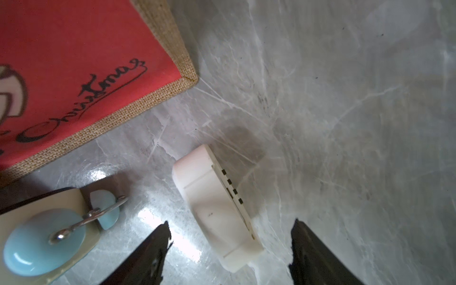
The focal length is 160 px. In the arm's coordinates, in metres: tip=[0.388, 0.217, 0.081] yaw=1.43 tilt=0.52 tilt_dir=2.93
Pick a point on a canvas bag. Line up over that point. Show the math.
Canvas bag: pixel (86, 61)
Where the gripper would land: (226, 221)
Gap right in the image ≈ -0.081 m
Gap up in the image ≈ 0.092 m
Image right, in the arm's axes = (cos(yaw), sin(yaw)) = (cos(1.43), sin(1.43)) = (0.140, 0.990)
Image up, in the arm's axes = (-sin(yaw), cos(yaw)) = (-0.990, 0.140)
Move = gap right * image right + gap up * image up = -0.081 * (0.140, 0.990) + 0.092 * (-0.990, 0.140) = (-0.102, -0.067) m
New position = tip + move = (0.388, 0.217) + (-0.102, -0.067) = (0.286, 0.150) m
Distance to move = sqrt((-0.102)^2 + (-0.067)^2) = 0.122 m
Lined up to begin with (within 0.02 m)? 0.122 >= 0.02, so no
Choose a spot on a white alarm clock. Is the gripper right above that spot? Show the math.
White alarm clock: pixel (214, 207)
Where the gripper would land: (226, 221)
Gap right in the image ≈ -0.008 m
Gap up in the image ≈ 0.009 m
Image right, in the arm's axes = (cos(yaw), sin(yaw)) = (cos(1.43), sin(1.43)) = (0.140, 0.990)
Image up, in the arm's axes = (-sin(yaw), cos(yaw)) = (-0.990, 0.140)
Move = gap right * image right + gap up * image up = -0.008 * (0.140, 0.990) + 0.009 * (-0.990, 0.140) = (-0.010, -0.007) m
New position = tip + move = (0.388, 0.217) + (-0.010, -0.007) = (0.378, 0.210) m
Distance to move = sqrt((-0.010)^2 + (-0.007)^2) = 0.012 m
Lined up (within 0.02 m)? 0.012 < 0.02, so yes
